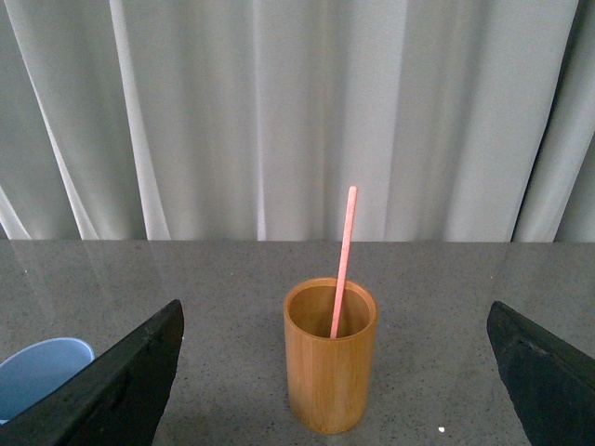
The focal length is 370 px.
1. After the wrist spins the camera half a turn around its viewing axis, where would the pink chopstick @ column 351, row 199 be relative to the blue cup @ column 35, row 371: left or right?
left
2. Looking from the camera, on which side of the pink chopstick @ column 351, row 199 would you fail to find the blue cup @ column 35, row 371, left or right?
right
